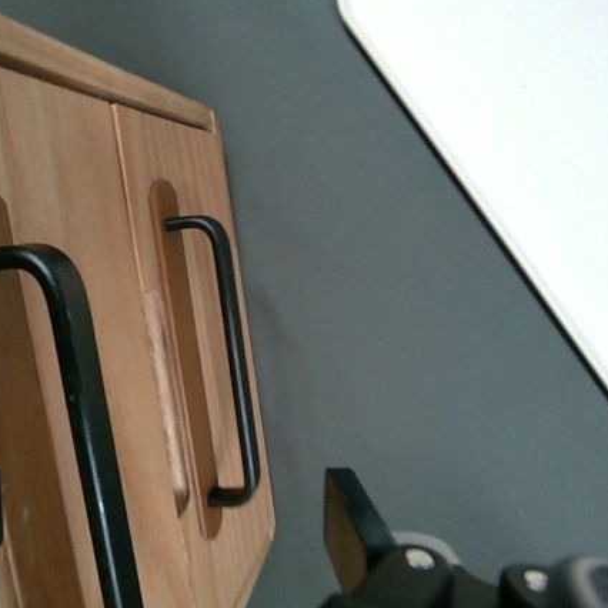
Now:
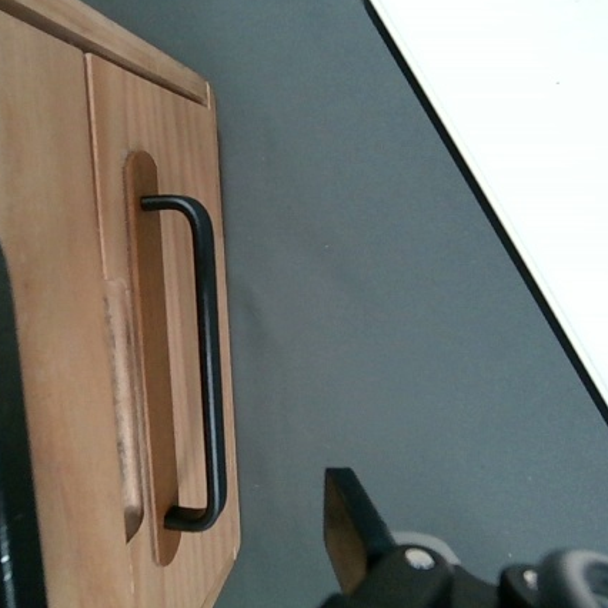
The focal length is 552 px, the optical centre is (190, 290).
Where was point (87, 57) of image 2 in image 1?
[113, 107]
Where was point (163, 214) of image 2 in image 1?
[184, 233]
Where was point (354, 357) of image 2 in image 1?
[364, 345]
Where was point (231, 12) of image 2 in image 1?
[227, 44]
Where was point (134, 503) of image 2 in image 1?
[181, 485]
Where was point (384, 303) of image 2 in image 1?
[387, 294]
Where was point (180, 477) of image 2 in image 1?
[217, 462]
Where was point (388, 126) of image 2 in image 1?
[376, 135]
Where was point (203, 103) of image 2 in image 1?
[209, 129]
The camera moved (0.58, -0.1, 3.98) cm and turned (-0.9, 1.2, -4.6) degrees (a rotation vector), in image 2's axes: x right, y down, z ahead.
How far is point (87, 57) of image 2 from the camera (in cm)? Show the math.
Same point in image 1: (113, 107)
Lens distortion: small
Without the rotation = (113, 107) rotated by (0.9, -1.2, 4.6) degrees = (116, 91)
Disparity in y = 91 - 57 = 34 px
Pixels from centre = 91 - 290 = -199 px
Depth = (focal length * move down - pixels from centre * move ahead) / disparity = (552 * (-0.1) - (-199) * 3.98) / 34 = (-55.2 - (-792.02)) / 34 = 736.82 / 34 = 21.7 cm
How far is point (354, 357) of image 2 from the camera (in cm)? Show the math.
Same point in image 1: (364, 345)
Lens distortion: small
Without the rotation = (364, 345) rotated by (0.9, -1.2, 4.6) degrees = (347, 349)
Disparity in y = 349 - 357 = -8 px, too small to triangulate
Depth by eye: about 37.5 cm
